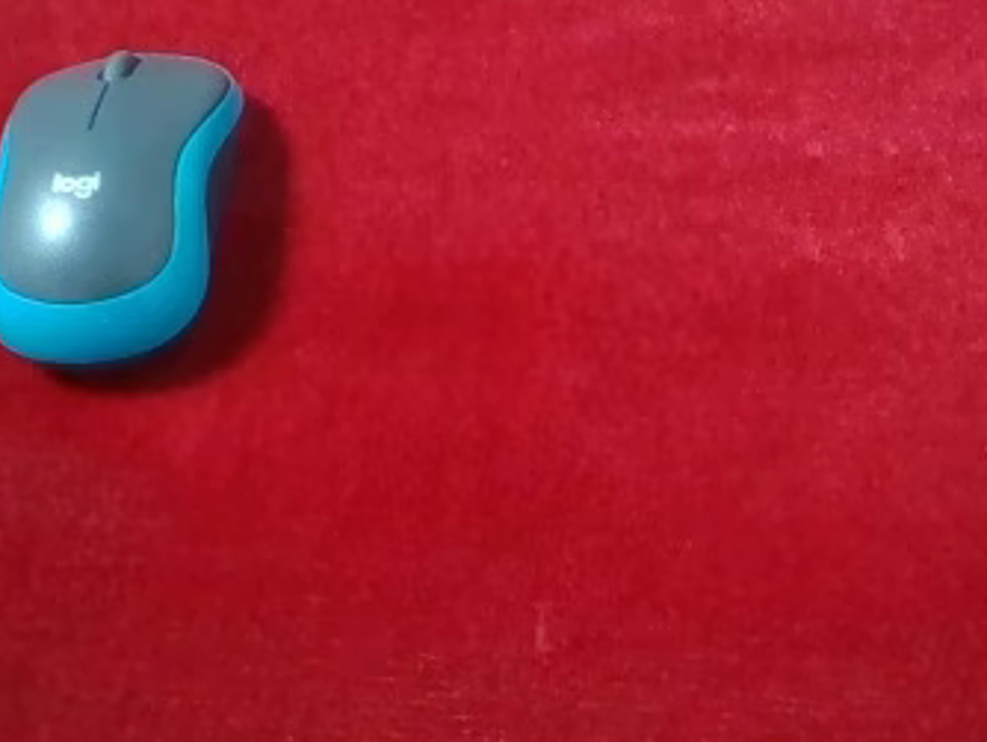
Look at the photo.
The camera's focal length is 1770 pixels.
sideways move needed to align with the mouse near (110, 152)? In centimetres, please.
Left: 10.2cm
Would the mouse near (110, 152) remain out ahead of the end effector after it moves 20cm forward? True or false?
True
